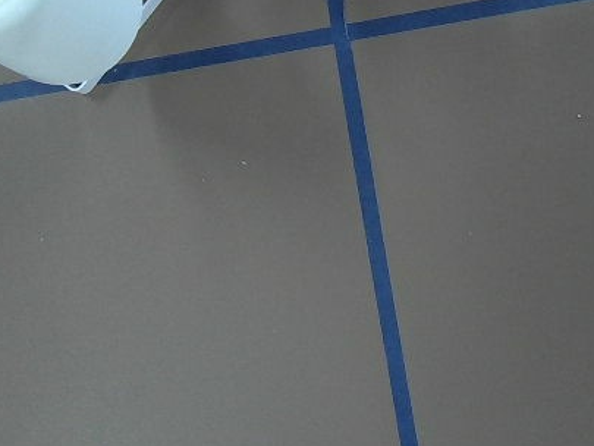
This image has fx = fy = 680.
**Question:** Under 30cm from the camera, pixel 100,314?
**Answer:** No.

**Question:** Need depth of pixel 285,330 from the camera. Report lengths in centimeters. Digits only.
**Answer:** 41.8

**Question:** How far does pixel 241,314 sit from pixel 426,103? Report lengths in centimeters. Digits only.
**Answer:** 16.9

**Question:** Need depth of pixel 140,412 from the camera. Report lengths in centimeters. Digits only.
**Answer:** 43.0

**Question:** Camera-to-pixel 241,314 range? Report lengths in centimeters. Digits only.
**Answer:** 41.9

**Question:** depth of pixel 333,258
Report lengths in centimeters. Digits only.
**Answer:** 41.2

